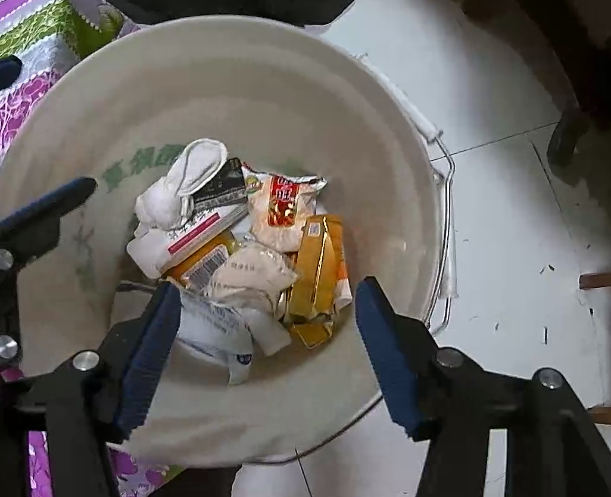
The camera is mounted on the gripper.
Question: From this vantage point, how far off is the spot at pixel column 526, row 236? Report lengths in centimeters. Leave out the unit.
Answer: 75.0

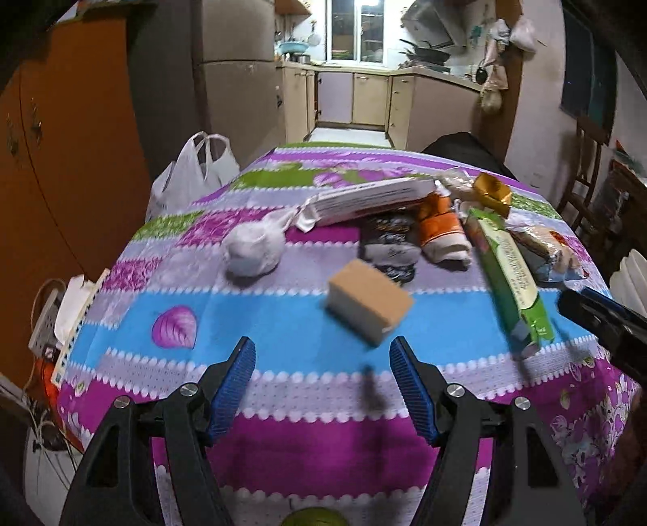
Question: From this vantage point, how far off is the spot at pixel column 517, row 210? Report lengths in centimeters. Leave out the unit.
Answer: 28.8

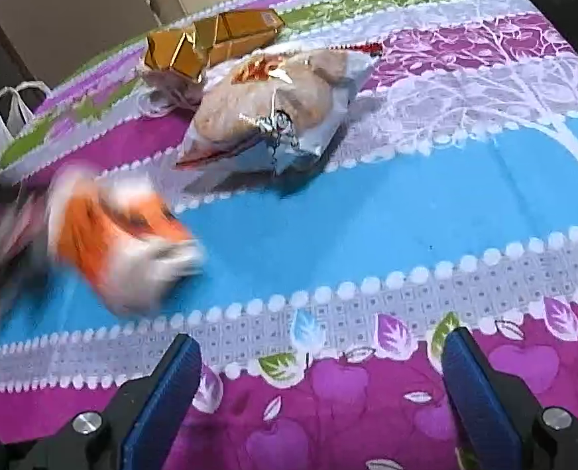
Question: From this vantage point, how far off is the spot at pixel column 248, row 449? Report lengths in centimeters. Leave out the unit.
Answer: 11.8

